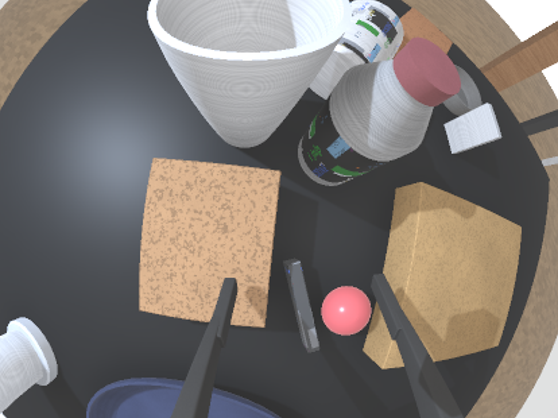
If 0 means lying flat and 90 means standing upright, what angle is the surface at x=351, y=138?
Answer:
About 89 degrees
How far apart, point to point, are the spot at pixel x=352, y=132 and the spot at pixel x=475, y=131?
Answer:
About 8.1 inches
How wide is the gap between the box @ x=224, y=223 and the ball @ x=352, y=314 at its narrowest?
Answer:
About 1.9 inches
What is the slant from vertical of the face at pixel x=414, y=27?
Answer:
About 90 degrees
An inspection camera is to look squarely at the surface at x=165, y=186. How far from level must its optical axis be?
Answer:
About 90 degrees
